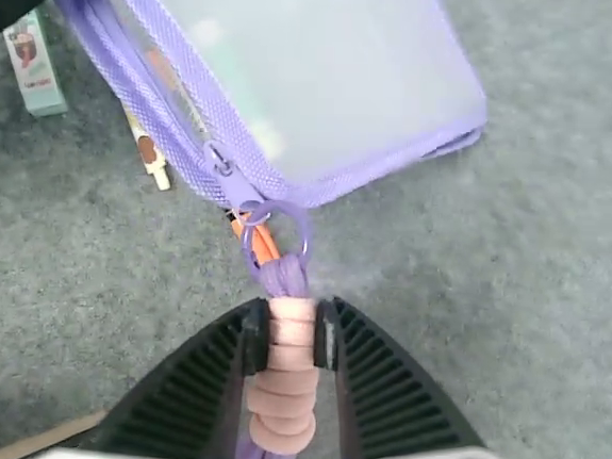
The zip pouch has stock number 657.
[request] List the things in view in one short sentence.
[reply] There is a clear zip pouch with purple trim, a purple ring with a pinkish ribbed pull, a small box with a picture on it, a pen-like item, an orange item and black gripper fingers.
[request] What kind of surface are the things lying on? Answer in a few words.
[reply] A mottled grey surface
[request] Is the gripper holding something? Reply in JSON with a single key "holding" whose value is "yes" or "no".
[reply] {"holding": "yes"}
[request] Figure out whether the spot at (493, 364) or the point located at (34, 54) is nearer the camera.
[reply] The point located at (34, 54).
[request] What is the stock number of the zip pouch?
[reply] The zip pouch's stock number is 657.
